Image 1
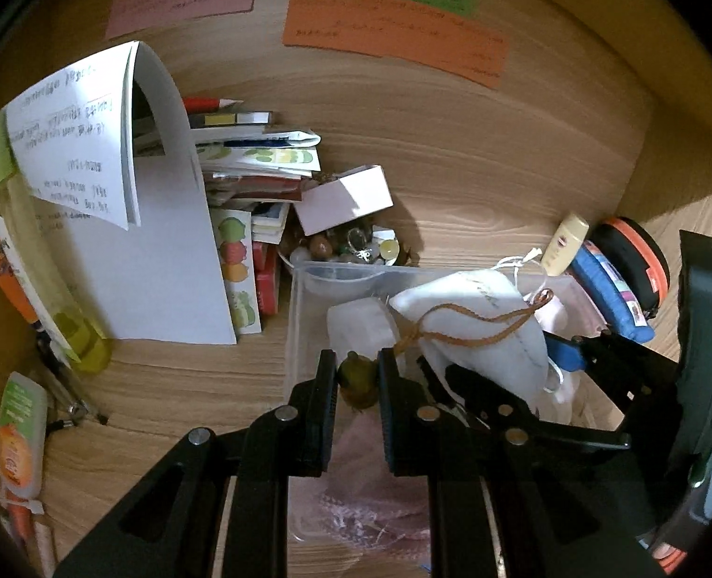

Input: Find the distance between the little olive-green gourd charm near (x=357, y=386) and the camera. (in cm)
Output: Roughly 11.2 centimetres.
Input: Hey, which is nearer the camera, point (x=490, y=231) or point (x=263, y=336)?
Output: Point (x=263, y=336).
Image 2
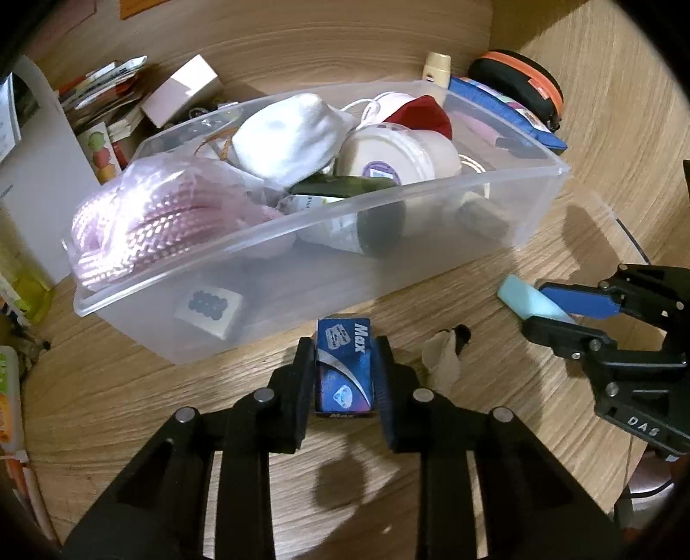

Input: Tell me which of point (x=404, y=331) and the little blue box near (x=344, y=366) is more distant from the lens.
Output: Point (x=404, y=331).
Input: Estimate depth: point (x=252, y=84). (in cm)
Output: Roughly 23.5 centimetres.
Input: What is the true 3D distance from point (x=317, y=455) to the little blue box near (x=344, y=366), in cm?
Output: Roughly 4.5 centimetres.
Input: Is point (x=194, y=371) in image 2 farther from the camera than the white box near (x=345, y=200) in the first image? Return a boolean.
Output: False
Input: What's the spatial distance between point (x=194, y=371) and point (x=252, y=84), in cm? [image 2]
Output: Roughly 30.2 centimetres.
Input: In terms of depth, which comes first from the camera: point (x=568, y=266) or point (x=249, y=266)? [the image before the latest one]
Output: Point (x=249, y=266).
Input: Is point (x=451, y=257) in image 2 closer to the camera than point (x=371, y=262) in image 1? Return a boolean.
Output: True
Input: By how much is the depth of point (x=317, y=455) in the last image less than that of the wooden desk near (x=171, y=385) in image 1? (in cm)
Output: 8.1 centimetres.
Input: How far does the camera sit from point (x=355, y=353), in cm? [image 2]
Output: Roughly 11.9 centimetres.
